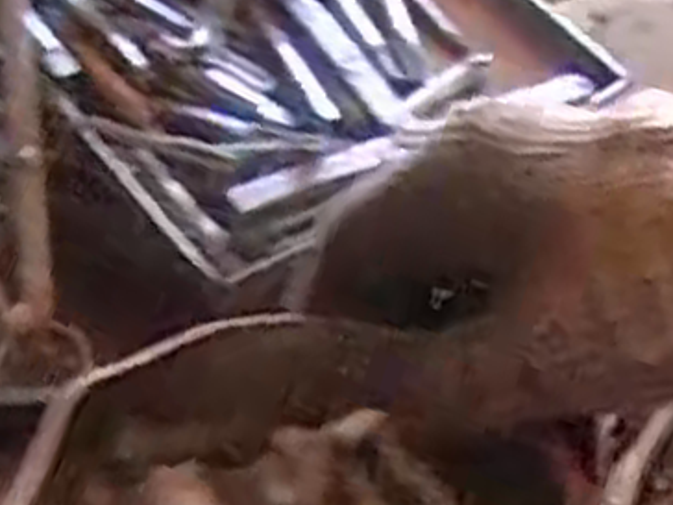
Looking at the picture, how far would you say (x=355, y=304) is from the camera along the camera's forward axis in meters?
0.39

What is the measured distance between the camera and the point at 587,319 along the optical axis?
0.34m

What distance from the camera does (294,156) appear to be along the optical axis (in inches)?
17.56

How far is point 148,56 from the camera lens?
0.47 metres

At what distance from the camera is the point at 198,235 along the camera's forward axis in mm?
438

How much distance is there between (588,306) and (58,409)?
0.461ft

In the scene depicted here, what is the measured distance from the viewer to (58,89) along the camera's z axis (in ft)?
1.51

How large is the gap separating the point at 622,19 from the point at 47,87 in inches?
19.96

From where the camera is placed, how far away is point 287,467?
0.40 meters

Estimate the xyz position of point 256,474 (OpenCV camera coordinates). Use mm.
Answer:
(-22, 60, 401)

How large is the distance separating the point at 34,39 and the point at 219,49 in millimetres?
60

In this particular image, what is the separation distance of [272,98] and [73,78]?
6.5 cm

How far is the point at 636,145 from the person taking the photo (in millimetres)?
341

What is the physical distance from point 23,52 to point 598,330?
0.22 meters

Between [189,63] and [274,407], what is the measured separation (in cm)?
13.1

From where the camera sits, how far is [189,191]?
0.44 m

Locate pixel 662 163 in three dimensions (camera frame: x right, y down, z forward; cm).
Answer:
(7.4, -2.0, 33.6)

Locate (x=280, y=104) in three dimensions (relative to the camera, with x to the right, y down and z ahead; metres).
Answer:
(-0.018, -0.048, 0.468)
